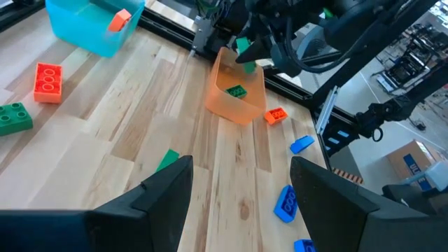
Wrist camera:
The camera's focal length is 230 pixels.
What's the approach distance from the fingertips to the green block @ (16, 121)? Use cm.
17.8cm
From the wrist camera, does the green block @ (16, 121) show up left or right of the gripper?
Left
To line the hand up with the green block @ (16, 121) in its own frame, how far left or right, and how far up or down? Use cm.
28.1cm to the left, 3.5cm down
